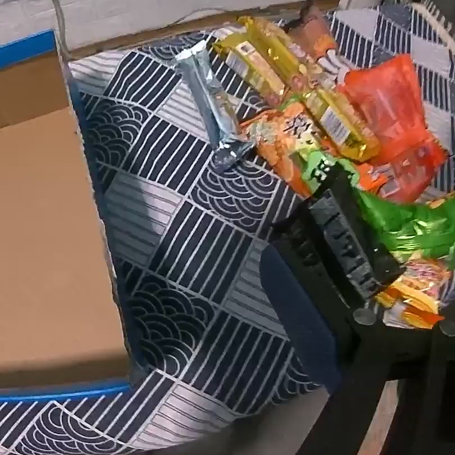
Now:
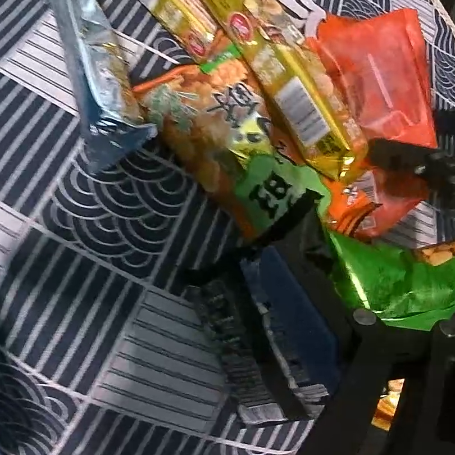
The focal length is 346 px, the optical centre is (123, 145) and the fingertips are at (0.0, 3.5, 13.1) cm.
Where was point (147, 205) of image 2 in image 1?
[251, 192]
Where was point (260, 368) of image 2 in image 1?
[328, 269]
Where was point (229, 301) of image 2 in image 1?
[303, 232]
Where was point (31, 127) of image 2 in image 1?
[180, 147]
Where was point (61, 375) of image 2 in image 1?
[203, 290]
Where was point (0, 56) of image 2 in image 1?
[155, 106]
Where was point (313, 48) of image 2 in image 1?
[342, 91]
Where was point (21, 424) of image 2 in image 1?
[169, 337]
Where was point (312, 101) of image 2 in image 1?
[339, 118]
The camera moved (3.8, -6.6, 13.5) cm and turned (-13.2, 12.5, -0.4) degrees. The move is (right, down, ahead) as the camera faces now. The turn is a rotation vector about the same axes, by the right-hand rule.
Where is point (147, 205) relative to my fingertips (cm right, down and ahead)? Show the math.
Match in image 1: (251, 192)
Lens distortion: small
With the camera's turn undone = (251, 192) rotated by (13.2, -12.5, 0.4) degrees = (170, 112)
Parallax in y = 112 - 205 = -93 px
Pixels from centre = 112 - 145 = -33 px
Depth = (focal length · move down - pixels from centre · move ahead) / parallax = (346 · (-6.6) - (-33) · 13.5) / (-93) = (-2283.6 - (-445.5)) / (-93) = -1838.1 / (-93) = 19.8 cm
Right of the camera = (x - centre x) · depth / focal length = (147 - 123) · 19.8 / 346 = 1.4 cm
Down from the camera = (y - centre y) · depth / focal length = (205 - 145) · 19.8 / 346 = 3.4 cm
From the fingertips = (right, down, depth) - fingertips = (1.4, 3.4, 19.8) - (0.0, 3.5, 13.1) = (1.4, -0.1, 6.7) cm
Between the fingers? no
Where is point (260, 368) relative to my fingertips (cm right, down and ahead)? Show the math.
Match in image 1: (328, 269)
Lens distortion: too large to triangulate
Depth ≈ 12.9 cm
Right of the camera ≈ 6.5 cm
Down from the camera ≈ 10.5 cm
From the fingertips = (right, down, depth) - fingertips = (6.5, 10.5, 12.9) - (0.0, 3.5, 13.1) = (6.5, 7.0, -0.2) cm
Between the fingers? no
